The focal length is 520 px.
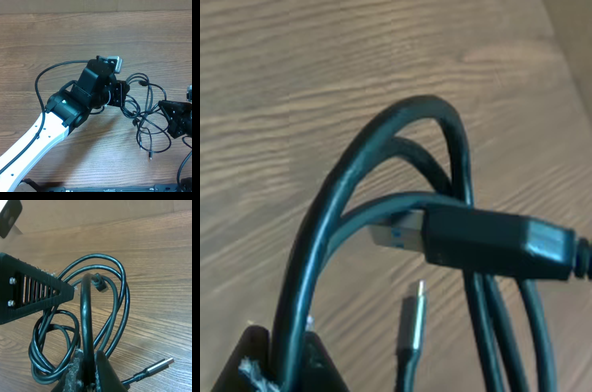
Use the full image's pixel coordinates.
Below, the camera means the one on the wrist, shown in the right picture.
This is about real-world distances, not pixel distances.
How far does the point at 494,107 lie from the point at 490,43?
0.086m

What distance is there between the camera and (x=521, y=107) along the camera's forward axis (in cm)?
66.5

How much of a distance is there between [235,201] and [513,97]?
41.4 cm

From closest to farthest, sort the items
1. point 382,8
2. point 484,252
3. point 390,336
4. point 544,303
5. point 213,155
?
1. point 484,252
2. point 213,155
3. point 390,336
4. point 382,8
5. point 544,303

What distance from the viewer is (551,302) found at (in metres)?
0.619

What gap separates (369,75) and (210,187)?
0.203 metres

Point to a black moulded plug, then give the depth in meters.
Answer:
[498, 242], 0.133 meters

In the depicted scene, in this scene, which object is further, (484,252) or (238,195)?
(238,195)

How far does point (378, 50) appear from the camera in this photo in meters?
0.494

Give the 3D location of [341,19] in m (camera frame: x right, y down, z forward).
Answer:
(-0.050, -0.160, 0.464)

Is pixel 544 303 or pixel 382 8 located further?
pixel 544 303

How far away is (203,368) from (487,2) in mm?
547

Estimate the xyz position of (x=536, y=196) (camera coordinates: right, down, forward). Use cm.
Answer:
(15.9, 0.0, 64.6)

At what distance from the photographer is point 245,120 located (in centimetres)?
36.7

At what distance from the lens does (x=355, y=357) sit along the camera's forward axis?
399mm

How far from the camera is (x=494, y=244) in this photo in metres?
0.133

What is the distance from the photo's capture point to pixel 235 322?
0.332 m

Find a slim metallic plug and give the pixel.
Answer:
(413,317)

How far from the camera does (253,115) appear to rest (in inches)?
14.67
